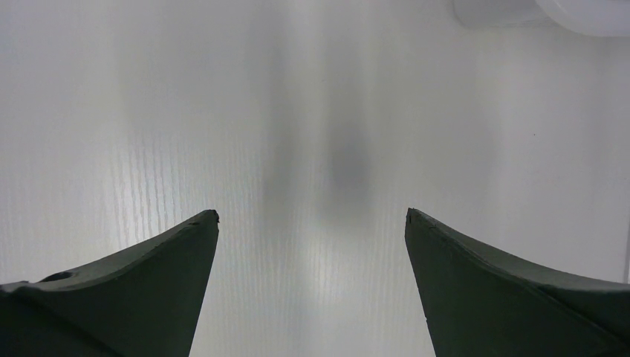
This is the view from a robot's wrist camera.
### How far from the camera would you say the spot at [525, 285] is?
6.5 cm

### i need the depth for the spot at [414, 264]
13.7 cm

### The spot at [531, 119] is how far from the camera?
23.4 cm

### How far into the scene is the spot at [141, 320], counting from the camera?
8.4 cm

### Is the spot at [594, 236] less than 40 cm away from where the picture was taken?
Yes

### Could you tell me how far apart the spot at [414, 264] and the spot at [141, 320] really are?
10.3 cm

